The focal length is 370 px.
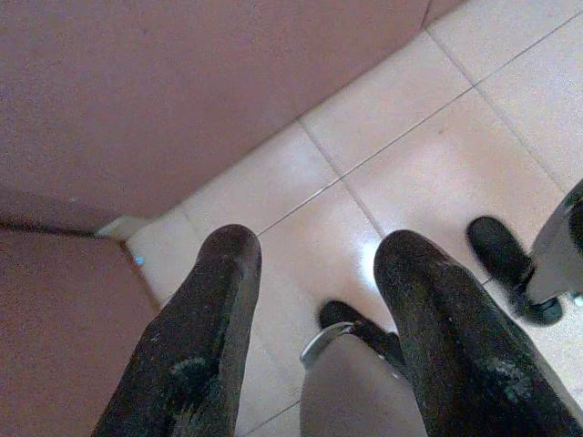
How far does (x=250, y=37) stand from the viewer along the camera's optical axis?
40.5 centimetres

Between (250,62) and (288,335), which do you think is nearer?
(250,62)

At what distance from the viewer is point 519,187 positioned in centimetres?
62.6

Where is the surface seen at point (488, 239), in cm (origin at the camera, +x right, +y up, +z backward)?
(32.7, -3.4, -61.0)

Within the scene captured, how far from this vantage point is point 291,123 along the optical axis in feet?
2.255

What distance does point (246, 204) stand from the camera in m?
0.711

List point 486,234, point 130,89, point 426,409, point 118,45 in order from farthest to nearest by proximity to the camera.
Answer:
point 486,234 > point 130,89 > point 118,45 > point 426,409

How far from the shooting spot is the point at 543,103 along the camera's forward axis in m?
0.631

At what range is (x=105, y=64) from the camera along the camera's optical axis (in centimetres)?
32.6

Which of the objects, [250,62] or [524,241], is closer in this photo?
[250,62]

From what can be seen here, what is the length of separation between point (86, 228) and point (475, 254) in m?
0.658

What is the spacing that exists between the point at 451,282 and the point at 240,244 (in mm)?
48

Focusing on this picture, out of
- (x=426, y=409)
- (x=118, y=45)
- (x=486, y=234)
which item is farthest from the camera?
(x=486, y=234)

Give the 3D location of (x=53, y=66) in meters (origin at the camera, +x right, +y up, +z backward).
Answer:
(-0.199, 0.127, -0.301)

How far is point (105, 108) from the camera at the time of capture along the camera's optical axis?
37.6 centimetres

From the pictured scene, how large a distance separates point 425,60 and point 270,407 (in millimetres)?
691

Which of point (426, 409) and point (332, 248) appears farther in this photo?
point (332, 248)

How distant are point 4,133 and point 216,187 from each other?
40.9 centimetres

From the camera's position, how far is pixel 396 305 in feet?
0.300

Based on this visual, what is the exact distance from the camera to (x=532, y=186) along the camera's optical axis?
24.50 inches

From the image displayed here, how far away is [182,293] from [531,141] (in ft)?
2.373

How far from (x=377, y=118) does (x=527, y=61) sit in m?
0.280

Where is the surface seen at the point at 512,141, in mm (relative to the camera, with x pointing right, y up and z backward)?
(382, 136, -634)
